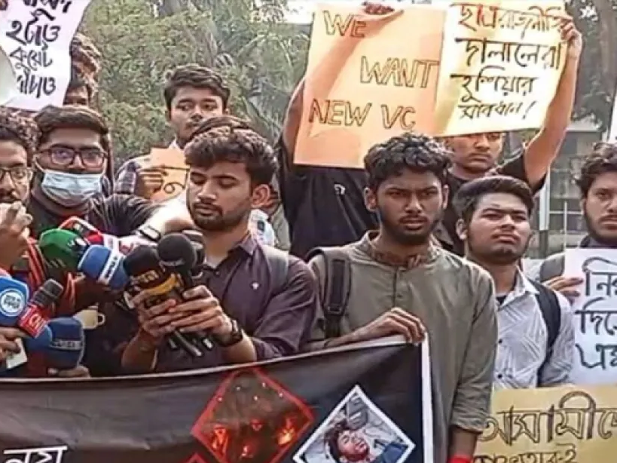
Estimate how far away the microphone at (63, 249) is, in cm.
425.0
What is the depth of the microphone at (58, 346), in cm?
425.4
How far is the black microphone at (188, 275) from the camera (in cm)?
401.6
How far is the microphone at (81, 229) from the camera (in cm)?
435.2
